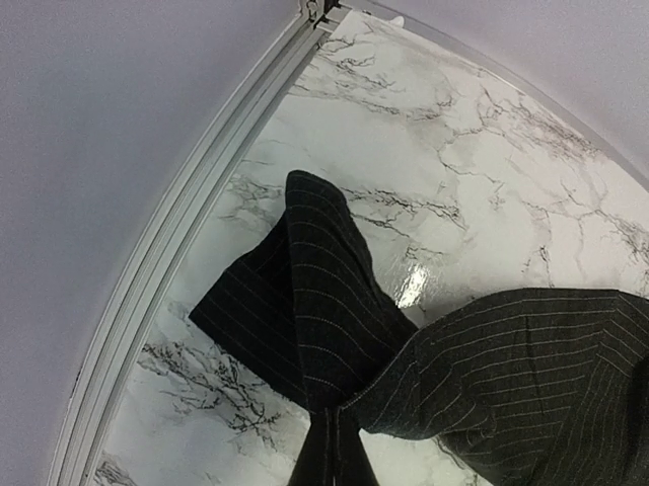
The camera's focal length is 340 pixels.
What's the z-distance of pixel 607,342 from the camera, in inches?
Roughly 9.0 in.
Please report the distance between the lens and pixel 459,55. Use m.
Roughly 0.281 m.
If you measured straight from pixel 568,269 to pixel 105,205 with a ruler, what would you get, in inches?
Roughly 14.6 in.
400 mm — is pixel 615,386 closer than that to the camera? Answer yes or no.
Yes.
